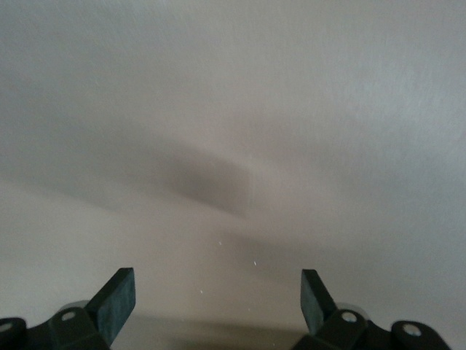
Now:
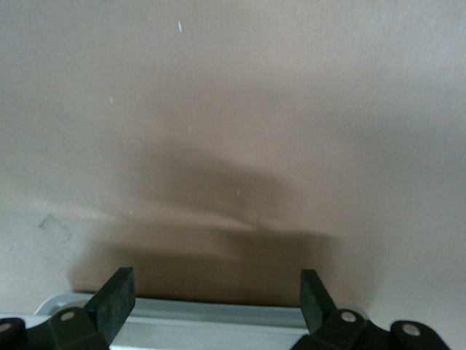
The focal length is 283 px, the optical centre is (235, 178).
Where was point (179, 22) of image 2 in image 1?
[255, 261]
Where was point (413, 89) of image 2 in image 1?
[383, 300]
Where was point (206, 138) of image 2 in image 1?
[258, 314]
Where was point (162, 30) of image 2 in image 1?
[244, 263]
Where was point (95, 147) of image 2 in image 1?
[182, 313]
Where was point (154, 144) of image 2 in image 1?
[223, 315]
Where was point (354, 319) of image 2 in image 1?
on the gripper
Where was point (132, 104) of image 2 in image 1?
[215, 294]
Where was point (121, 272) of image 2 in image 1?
on the gripper
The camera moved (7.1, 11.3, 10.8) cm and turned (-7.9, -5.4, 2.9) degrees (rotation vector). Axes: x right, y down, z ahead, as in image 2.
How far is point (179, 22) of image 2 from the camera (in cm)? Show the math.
Same point in image 1: (255, 261)
Lens distortion: small
With the camera's turn undone = (255, 261) rotated by (7.9, 5.4, -2.9) degrees = (284, 219)
Shift in y = 219 - 22 = 197 px
Pixels from centre = 219 - 178 = 41 px
Depth = (focal length * move down - pixels from centre * move ahead) / shift = (283 * 11.3 - 41 * 10.8) / 197 = (3197.9 - 442.8) / 197 = 2755.1 / 197 = 14.0 cm
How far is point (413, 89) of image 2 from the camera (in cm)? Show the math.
Same point in image 1: (383, 300)
Lens distortion: small
With the camera's turn undone = (383, 300) rotated by (7.9, 5.4, -2.9) degrees = (416, 253)
Shift in y = 253 - 89 = 164 px
Pixels from centre = 253 - 178 = 75 px
Depth = (focal length * move down - pixels from centre * move ahead) / shift = (283 * 11.3 - 75 * 10.8) / 164 = (3197.9 - 810) / 164 = 2387.9 / 164 = 14.6 cm
